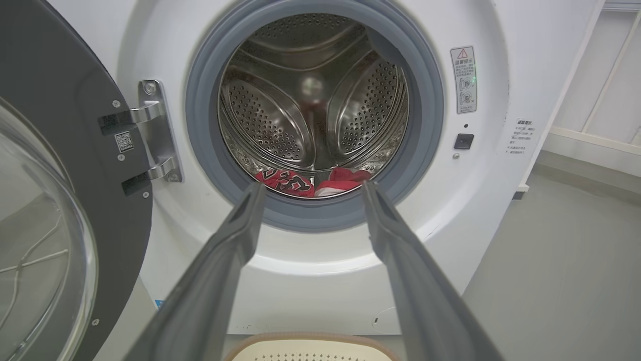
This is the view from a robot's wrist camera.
closest between the spot at pixel <312, 84> and the spot at pixel <280, 295> ... The spot at pixel <280, 295>.
range to the spot at pixel <524, 323> ... 23.5 inches.
camera range to the spot at pixel <549, 275> ... 28.8 inches.
further back: the spot at pixel <84, 155> or the spot at pixel <245, 172> ... The spot at pixel <245, 172>.
measured depth of the spot at pixel <377, 310> ... 19.6 inches.
